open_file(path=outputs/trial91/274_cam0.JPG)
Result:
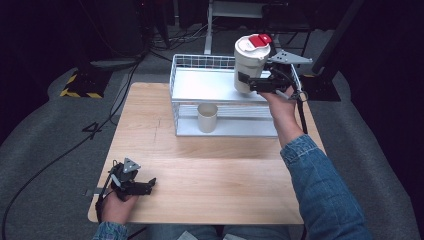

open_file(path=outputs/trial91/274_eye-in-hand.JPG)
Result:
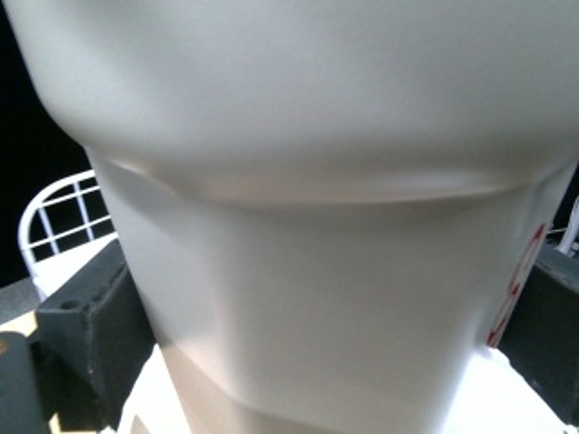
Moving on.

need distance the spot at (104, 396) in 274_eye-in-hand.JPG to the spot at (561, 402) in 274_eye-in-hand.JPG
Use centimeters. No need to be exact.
8 cm or so.
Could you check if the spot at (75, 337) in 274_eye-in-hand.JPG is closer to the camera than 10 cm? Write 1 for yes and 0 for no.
1
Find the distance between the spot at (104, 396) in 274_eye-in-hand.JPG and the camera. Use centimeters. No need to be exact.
Depth: 7 cm.
